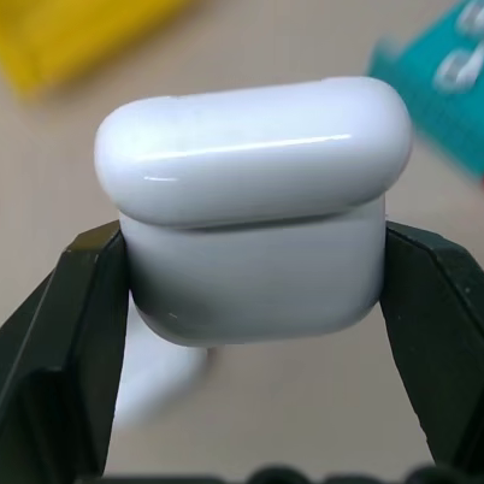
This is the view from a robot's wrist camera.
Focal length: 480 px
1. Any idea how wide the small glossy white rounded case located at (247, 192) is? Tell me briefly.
About 47 mm.
